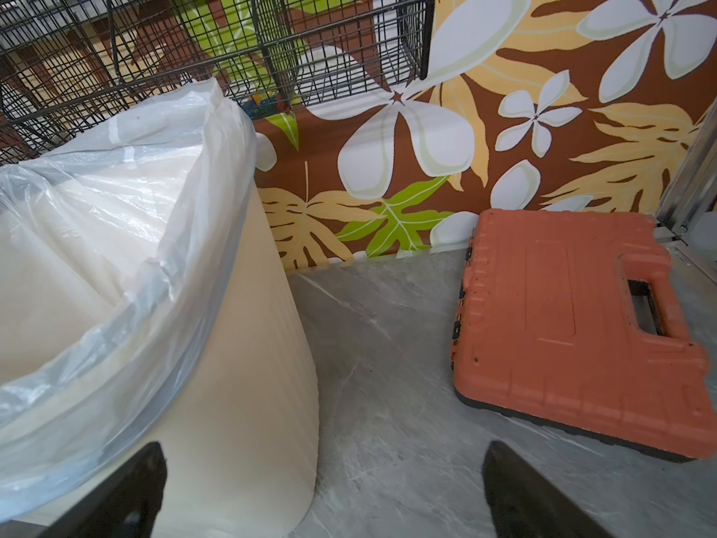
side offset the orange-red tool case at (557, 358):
22 cm right
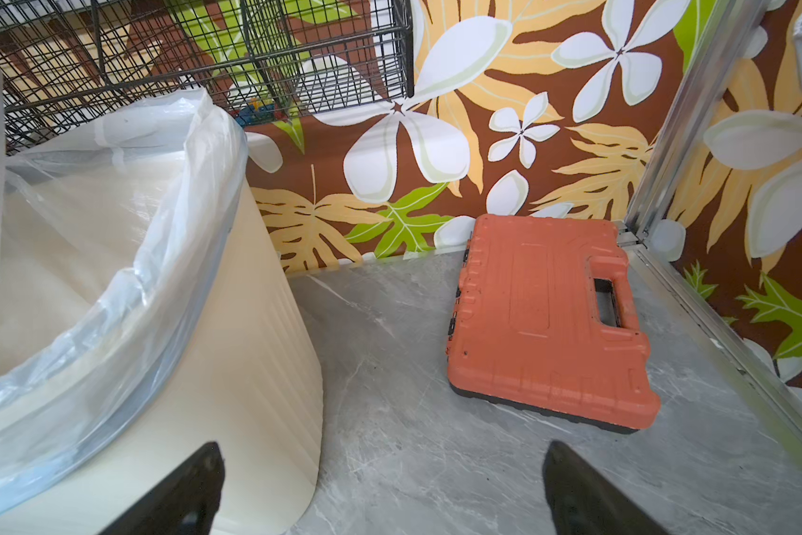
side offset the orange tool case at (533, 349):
16 cm right
